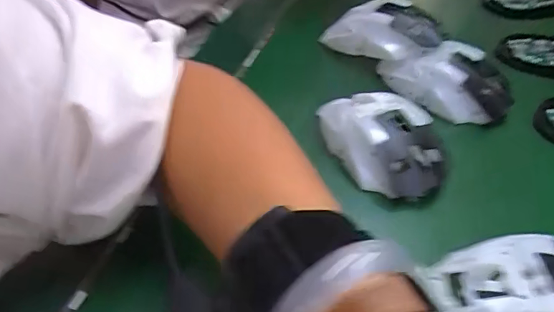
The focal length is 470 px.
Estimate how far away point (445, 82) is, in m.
0.380
